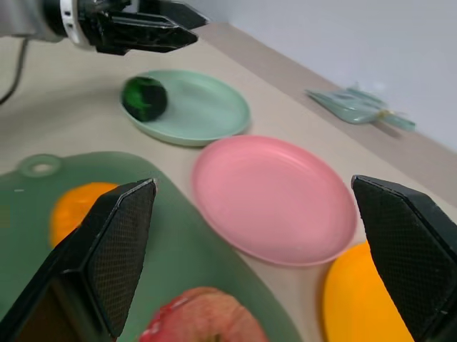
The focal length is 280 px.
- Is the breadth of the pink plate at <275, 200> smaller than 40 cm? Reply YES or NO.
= YES.
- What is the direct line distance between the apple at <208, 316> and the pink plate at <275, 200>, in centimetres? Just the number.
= 19.4
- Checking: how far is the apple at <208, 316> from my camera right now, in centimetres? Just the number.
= 17.0
